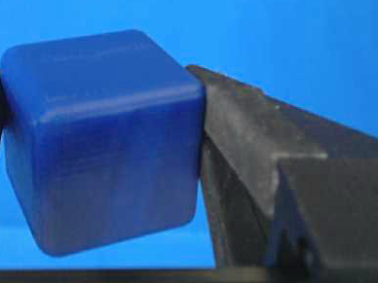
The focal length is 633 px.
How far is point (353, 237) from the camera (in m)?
0.077
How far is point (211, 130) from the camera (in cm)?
12.6
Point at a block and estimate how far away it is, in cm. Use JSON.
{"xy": [100, 140], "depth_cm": 12.5}
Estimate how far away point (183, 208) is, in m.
0.140
